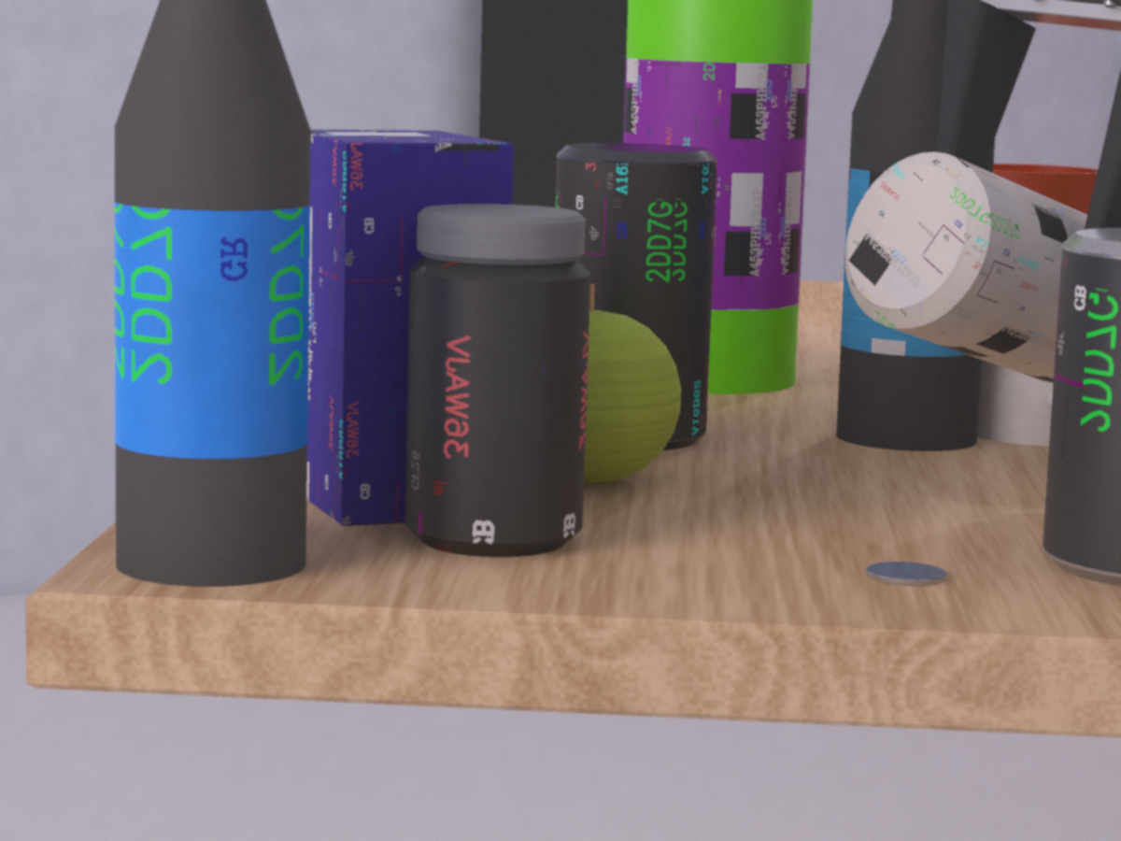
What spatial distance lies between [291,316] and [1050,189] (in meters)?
0.492

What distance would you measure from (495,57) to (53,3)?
723mm

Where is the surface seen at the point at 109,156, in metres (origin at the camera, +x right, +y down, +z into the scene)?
(-0.668, -0.391, 3.519)

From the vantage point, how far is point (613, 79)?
3782mm

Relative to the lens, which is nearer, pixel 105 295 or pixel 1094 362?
pixel 1094 362

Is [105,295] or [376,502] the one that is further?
[105,295]

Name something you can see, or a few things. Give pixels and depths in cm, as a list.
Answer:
- jar (497, 379): 76.0 cm

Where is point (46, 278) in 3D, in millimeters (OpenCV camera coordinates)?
(-757, -208, 3492)

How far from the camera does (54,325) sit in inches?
138.21

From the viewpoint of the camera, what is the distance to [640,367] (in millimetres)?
874

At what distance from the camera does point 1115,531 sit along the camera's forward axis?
0.756 meters

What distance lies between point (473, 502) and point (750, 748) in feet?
7.189

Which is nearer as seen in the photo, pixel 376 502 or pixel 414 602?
pixel 414 602

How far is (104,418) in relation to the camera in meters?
3.580

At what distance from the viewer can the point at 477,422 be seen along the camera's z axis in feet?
2.502

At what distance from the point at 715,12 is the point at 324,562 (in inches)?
16.88

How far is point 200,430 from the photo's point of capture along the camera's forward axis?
2.353 ft

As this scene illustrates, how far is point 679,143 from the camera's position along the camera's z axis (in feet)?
3.626
